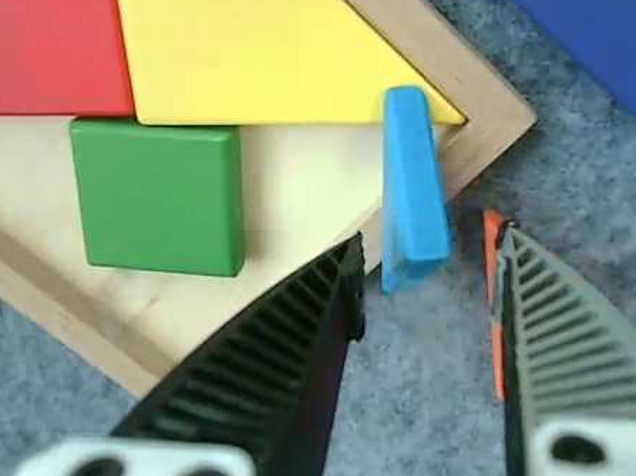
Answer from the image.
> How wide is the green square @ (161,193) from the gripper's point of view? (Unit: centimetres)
3.7
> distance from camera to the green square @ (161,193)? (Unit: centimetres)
14.3
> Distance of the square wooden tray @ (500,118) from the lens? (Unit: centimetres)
13.0
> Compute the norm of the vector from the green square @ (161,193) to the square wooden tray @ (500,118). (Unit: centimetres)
7.6
